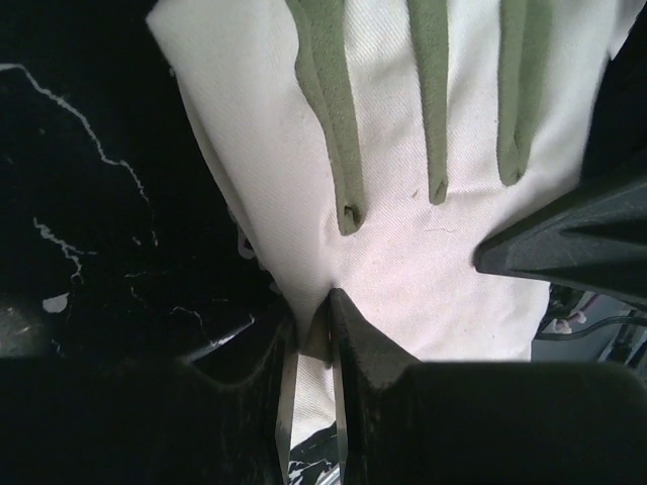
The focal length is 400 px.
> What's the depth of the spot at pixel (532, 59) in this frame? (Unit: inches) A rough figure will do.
5 in
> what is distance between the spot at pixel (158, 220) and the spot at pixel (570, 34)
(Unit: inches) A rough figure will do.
6 in
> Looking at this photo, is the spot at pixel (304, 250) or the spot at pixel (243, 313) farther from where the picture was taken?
the spot at pixel (243, 313)
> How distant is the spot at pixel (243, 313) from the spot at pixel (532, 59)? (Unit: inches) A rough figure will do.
5 in
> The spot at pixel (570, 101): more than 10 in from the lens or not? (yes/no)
no
